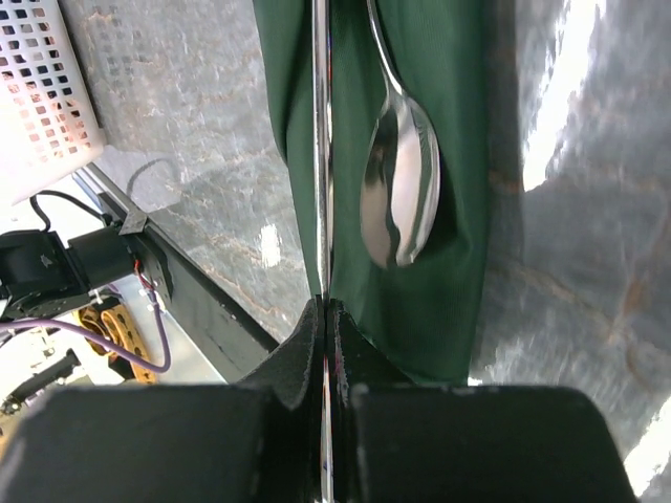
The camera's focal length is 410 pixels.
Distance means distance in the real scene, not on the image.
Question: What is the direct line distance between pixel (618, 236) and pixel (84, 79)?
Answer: About 464 millimeters.

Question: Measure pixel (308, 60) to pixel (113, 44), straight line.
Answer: About 251 millimeters.

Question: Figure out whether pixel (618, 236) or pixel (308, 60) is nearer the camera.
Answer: Pixel (618, 236).

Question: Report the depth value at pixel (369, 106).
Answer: About 124 millimeters.

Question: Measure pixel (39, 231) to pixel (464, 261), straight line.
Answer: About 468 millimeters.

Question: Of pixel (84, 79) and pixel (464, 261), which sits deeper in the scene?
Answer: Pixel (84, 79).

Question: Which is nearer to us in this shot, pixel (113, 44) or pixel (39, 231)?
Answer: Pixel (113, 44).

